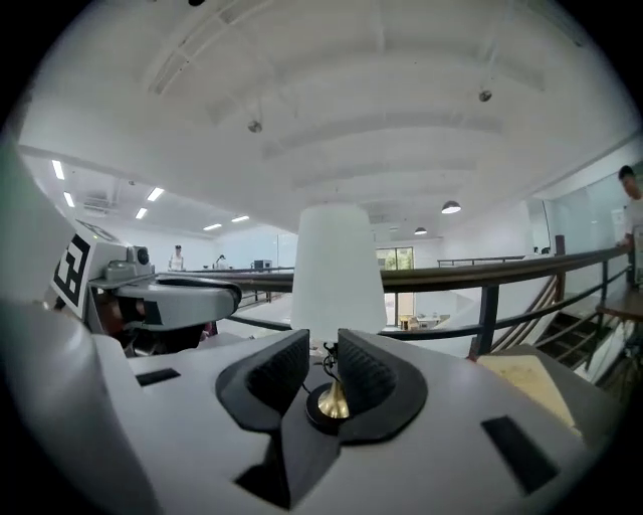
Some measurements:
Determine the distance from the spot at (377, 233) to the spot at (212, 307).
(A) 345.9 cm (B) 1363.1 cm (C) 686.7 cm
C
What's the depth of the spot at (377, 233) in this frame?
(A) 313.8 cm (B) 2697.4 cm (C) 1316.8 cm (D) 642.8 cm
D
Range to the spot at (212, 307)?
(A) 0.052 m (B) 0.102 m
B
